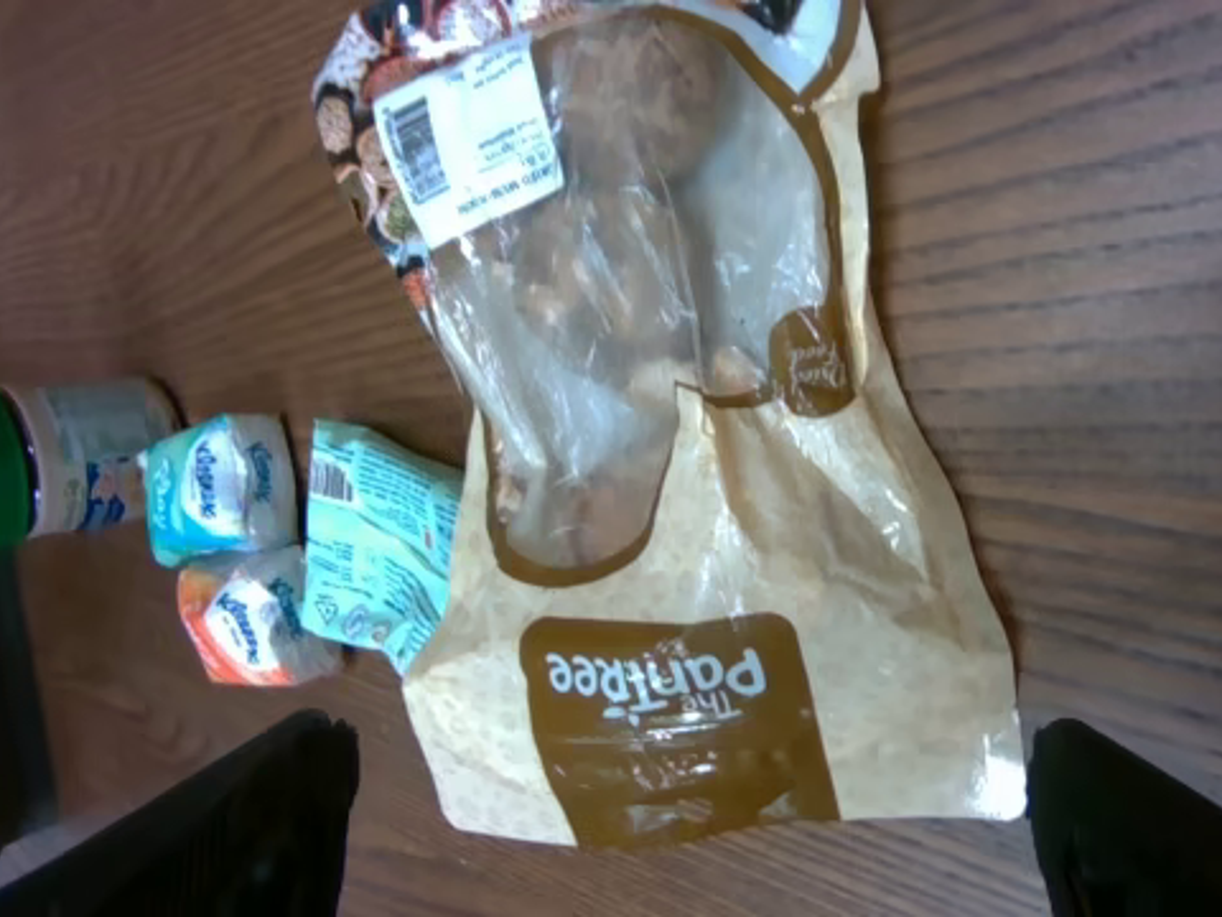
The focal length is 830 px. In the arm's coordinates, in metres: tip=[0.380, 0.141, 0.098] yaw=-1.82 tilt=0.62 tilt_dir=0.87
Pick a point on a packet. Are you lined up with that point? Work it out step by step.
Packet: pixel (385, 495)
Spot straight below the gripper: (953, 556)
Gap right in the image ≈ -0.178 m
Gap up in the image ≈ -0.008 m (measured in the arm's xy plane; from this camera angle, the point appears above the landing spot)
Image right, in the arm's axes = (cos(yaw), sin(yaw)) = (cos(-1.82), sin(-1.82)) = (-0.247, -0.969)
Image up, in the arm's axes = (-sin(yaw), cos(yaw)) = (0.969, -0.247)
Move = gap right × image right + gap up × image up = -0.178 × (-0.247, -0.969) + (-0.008) × (0.969, -0.247) = (0.036, 0.174) m
Target = tip + move = (0.380, 0.141) + (0.036, 0.174) = (0.416, 0.315) m
Distance to move = √(0.036² + 0.174²) = 0.178 m
Lined up (within 0.02 m)? 0.178 ≥ 0.02, so no
